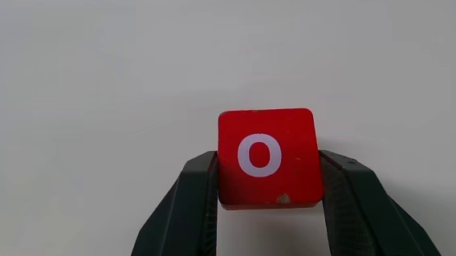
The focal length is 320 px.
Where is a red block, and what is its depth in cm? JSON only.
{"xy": [269, 162], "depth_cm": 9.5}
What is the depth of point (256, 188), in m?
0.09
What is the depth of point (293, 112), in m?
0.10
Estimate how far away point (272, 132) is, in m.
0.10
